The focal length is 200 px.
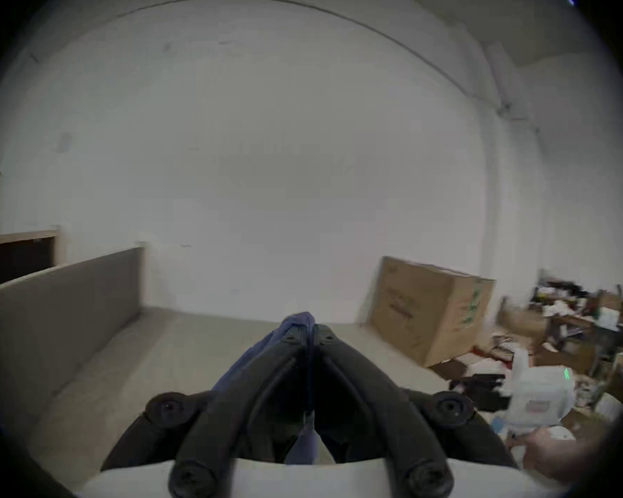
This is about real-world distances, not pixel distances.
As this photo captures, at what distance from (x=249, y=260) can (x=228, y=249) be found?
0.440 feet

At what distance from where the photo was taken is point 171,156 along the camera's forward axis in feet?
2.903

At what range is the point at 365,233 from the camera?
50.45 inches

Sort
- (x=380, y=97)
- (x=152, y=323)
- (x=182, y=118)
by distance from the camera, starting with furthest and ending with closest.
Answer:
1. (x=380, y=97)
2. (x=182, y=118)
3. (x=152, y=323)

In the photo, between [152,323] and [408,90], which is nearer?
[152,323]

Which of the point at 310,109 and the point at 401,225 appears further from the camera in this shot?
the point at 401,225

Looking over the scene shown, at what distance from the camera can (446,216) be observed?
1.455 m

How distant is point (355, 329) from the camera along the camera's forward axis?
4.039 ft

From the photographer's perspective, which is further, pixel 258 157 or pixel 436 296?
pixel 258 157

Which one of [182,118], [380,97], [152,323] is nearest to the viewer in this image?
[152,323]

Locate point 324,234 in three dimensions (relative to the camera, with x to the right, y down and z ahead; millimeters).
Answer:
(80, -87, 1202)

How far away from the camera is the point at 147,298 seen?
3.026 feet

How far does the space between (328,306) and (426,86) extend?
214.4 cm

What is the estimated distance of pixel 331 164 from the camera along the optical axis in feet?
3.808

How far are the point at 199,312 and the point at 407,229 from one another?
4.900 feet

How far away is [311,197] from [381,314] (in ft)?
2.905

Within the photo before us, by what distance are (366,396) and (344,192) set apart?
1.233m

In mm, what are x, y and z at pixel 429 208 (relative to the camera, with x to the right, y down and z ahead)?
(941, -315, 1399)

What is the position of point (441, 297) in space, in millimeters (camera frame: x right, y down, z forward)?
(633, 237, 828)

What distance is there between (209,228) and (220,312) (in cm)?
48.9

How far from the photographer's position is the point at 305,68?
1023 mm

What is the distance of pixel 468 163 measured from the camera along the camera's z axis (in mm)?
1468

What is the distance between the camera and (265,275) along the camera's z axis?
112.5 centimetres
